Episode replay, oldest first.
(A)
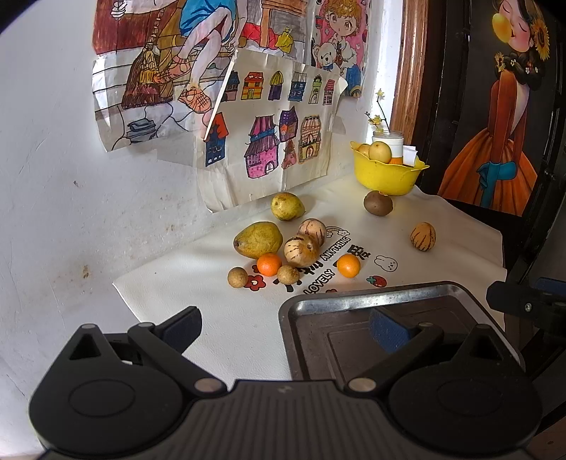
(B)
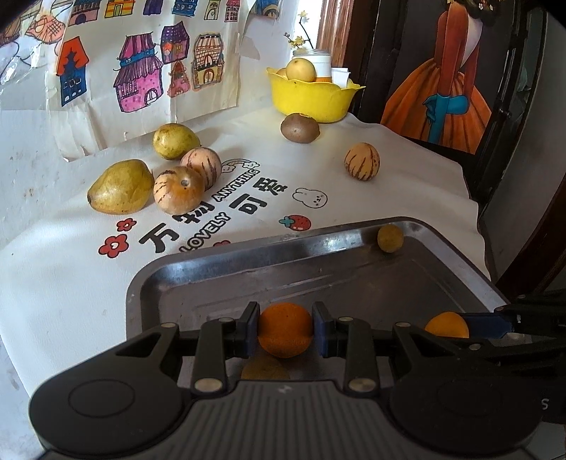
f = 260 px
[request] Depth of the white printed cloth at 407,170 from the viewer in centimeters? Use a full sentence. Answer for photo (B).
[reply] Seen from the camera, the white printed cloth at 407,170 lies at a depth of 41 centimetres.
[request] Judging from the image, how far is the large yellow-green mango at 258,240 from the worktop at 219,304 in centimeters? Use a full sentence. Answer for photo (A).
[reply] The distance of the large yellow-green mango at 258,240 from the worktop at 219,304 is about 10 centimetres.
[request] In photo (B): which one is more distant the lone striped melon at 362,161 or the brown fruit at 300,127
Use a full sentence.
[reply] Depth comparison of the lone striped melon at 362,161 and the brown fruit at 300,127: the farther is the brown fruit.
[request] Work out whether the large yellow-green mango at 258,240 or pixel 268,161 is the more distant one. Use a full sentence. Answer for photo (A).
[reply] Of the large yellow-green mango at 258,240 and pixel 268,161, the more remote from the camera is pixel 268,161.
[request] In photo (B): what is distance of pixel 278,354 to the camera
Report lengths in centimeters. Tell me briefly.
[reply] The range from the camera to pixel 278,354 is 14 centimetres.
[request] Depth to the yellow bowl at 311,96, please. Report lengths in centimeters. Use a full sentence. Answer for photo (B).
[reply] From where the picture was taken, the yellow bowl at 311,96 is about 44 centimetres away.
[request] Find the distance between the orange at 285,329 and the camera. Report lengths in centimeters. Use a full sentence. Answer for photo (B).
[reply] In camera coordinates, the orange at 285,329 has a depth of 13 centimetres.
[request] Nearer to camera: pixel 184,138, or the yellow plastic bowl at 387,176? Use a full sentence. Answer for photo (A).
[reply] Of pixel 184,138 and the yellow plastic bowl at 387,176, the one in front from the camera's view is pixel 184,138.
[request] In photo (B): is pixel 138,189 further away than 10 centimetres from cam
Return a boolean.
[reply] True
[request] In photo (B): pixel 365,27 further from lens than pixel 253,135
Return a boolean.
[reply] True
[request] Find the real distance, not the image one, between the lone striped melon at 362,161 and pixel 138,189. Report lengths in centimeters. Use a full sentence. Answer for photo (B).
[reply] The distance separating the lone striped melon at 362,161 and pixel 138,189 is roughly 27 centimetres.
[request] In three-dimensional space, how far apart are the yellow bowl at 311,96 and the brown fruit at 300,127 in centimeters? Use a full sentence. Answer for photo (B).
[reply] Taking depth into account, the yellow bowl at 311,96 and the brown fruit at 300,127 are 11 centimetres apart.
